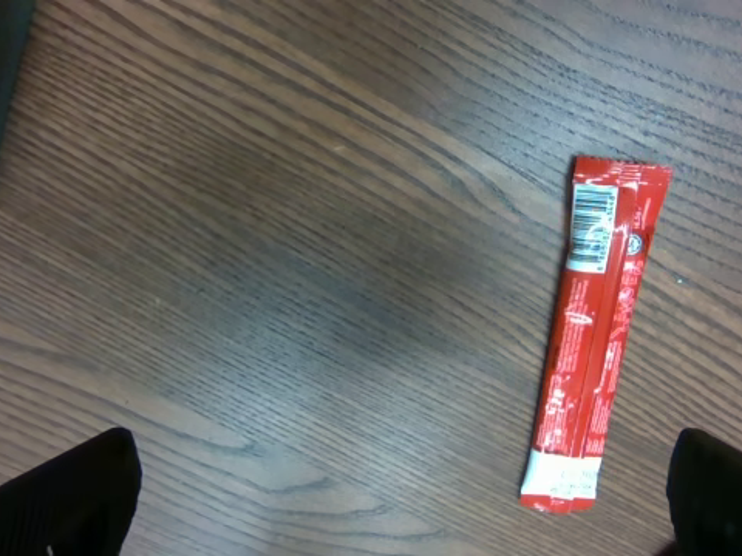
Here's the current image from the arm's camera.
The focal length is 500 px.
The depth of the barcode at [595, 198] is 18.8 cm.
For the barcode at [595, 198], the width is 1.5 cm.
